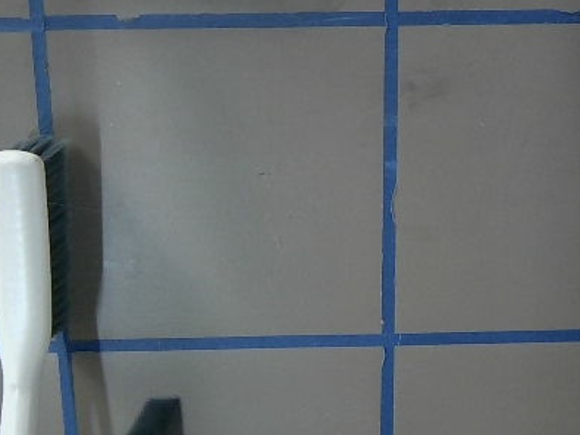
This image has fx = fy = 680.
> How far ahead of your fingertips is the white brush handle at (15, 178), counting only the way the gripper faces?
274 mm
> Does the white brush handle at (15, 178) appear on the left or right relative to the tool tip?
left
